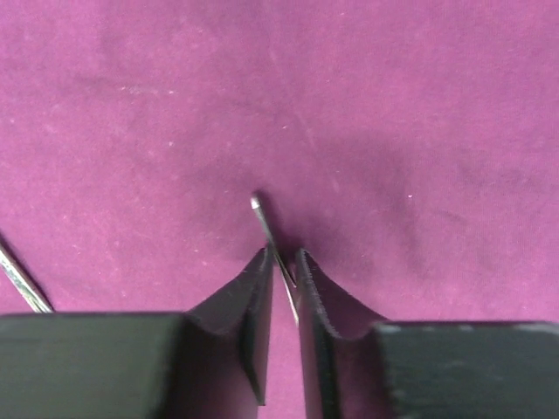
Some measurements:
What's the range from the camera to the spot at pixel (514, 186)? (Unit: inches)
5.0 inches
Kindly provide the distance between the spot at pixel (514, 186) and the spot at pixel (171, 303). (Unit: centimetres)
15.6 centimetres
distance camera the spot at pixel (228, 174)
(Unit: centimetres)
13.0 centimetres
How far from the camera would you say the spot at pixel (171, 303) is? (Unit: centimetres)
16.7 centimetres
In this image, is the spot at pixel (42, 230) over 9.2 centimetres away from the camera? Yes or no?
yes
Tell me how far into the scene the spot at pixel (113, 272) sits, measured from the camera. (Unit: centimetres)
15.8 centimetres
